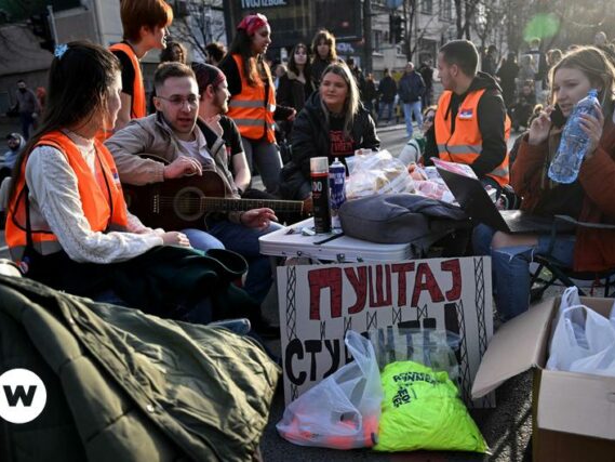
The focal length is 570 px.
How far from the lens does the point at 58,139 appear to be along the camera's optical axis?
2184 mm

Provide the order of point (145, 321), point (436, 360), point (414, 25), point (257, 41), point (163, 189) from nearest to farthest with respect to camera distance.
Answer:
point (145, 321) → point (436, 360) → point (163, 189) → point (257, 41) → point (414, 25)

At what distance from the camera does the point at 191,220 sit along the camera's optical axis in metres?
3.08

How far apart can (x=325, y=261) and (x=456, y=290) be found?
1.95 feet

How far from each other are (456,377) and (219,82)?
7.85ft

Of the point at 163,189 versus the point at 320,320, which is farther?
the point at 163,189

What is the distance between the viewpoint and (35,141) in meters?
2.18

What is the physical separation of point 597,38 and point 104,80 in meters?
13.4

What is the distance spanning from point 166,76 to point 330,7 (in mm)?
19604

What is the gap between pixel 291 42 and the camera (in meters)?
21.6

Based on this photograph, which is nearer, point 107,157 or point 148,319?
point 148,319

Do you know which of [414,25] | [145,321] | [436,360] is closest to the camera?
[145,321]

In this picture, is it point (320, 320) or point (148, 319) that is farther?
point (320, 320)

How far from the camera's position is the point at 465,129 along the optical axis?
13.0 feet

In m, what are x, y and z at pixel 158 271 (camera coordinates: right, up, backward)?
(-0.57, -0.15, -2.22)

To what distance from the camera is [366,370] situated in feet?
7.31

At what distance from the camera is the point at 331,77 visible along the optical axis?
391 centimetres

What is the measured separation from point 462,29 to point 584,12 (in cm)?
673

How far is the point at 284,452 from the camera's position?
2.29 meters

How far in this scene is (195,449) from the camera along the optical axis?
132cm

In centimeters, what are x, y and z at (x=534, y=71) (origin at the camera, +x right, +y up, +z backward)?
(651, 456, -1613)

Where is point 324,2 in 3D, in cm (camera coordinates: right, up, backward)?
(65, 840, -2115)

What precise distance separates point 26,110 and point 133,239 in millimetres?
18025
